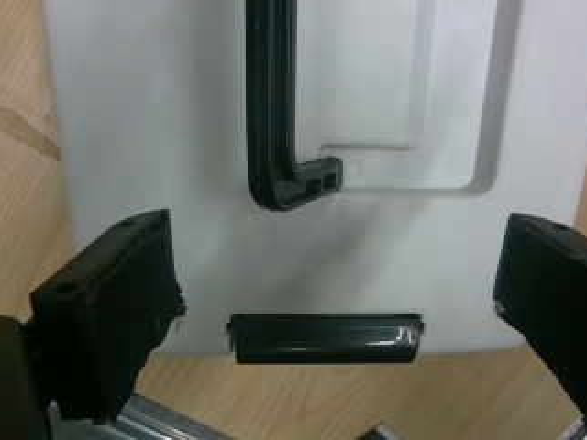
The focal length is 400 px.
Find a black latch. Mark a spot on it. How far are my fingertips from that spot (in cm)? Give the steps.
Where the fingertips would meet: pixel (333, 246), depth ~ 11.4 cm
Black latch: pixel (325, 336), depth ~ 14.4 cm
Forward = object depth - fingertip depth = 14.4 - 11.4 = 3.0 cm
Right of the fingertips ~ 0.0 cm
Down from the fingertips ~ 3.4 cm
Total distance = sqrt(forward**2 + right**2 + down**2) = sqrt(3.0**2 + 0.0**2 + 3.4**2) = 4.5 cm
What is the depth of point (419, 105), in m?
0.13
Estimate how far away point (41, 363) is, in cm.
6.5
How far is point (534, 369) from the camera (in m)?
0.18
